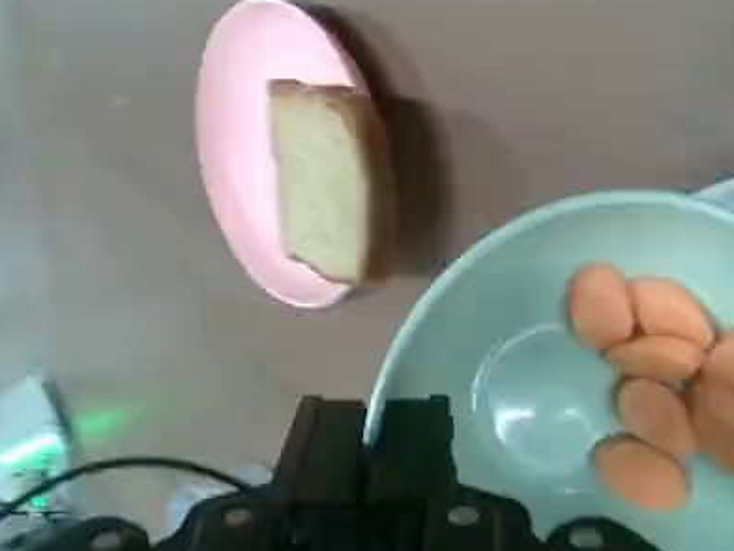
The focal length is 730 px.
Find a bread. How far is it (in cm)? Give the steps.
Pixel: (326, 128)
Endpoints: (325, 86), (343, 282)
Span in the image = √((343 − 325)² + (282 − 86)²) = 197 px
Actual span ≈ 10.5 cm
Depth = focal length × actual span ÷ span in the image = 730 × 10.5 ÷ 197 = 38.9 cm
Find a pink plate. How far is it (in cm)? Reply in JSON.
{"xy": [263, 40], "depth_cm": 47.1}
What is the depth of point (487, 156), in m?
0.37
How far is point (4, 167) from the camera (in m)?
1.08
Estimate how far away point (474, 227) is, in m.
0.39
